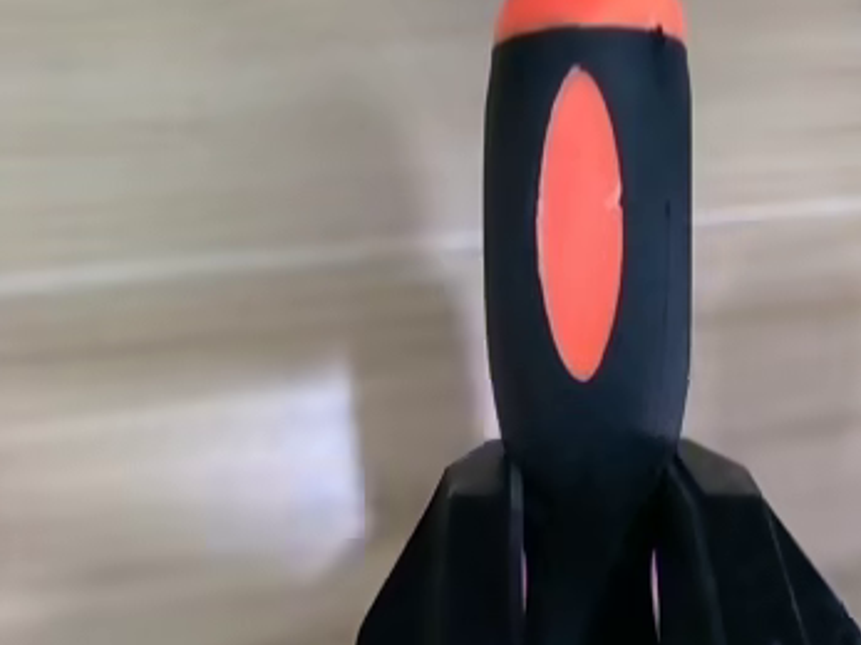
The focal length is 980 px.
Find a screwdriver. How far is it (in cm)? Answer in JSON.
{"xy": [589, 321], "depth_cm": 11.5}
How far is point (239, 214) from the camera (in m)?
0.20
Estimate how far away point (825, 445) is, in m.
0.21
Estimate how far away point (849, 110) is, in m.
0.23
